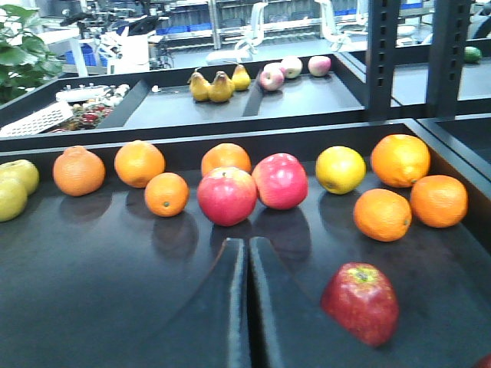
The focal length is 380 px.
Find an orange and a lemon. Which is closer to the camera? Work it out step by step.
Orange: pixel (439, 195), depth ≈ 52.2 cm
Lemon: pixel (340, 165), depth ≈ 62.9 cm
Comparison: 52.2 < 62.9
Answer: orange
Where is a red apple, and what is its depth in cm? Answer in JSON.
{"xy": [358, 295], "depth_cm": 36.0}
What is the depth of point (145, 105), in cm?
132.8
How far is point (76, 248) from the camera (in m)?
0.601
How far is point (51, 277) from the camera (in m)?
0.541
